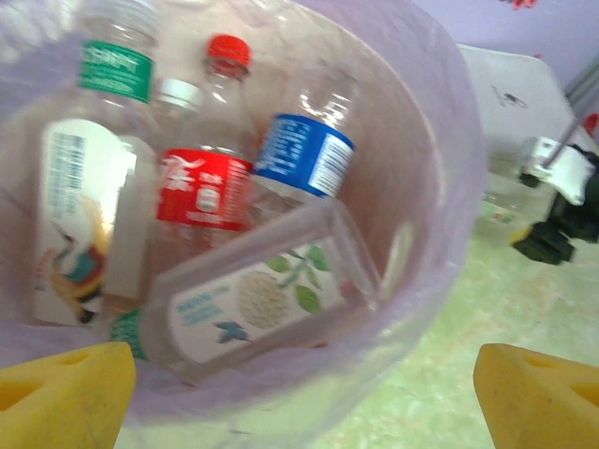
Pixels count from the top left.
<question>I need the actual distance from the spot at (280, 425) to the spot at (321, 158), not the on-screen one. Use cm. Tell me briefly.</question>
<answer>Estimated: 14.1 centimeters.</answer>
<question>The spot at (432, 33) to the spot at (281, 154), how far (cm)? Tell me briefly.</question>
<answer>Straight line: 10.8 centimeters.</answer>
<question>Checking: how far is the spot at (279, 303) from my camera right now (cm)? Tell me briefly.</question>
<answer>15.3 centimeters from the camera.</answer>
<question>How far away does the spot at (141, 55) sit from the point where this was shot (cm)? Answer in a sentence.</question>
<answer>Its depth is about 21.8 centimeters.</answer>
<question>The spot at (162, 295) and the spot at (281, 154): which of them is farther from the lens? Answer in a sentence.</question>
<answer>The spot at (281, 154), it's more distant.</answer>
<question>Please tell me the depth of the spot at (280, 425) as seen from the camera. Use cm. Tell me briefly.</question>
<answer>14.4 centimeters.</answer>
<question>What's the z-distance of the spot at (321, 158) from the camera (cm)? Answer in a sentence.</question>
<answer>That's 21.8 centimeters.</answer>
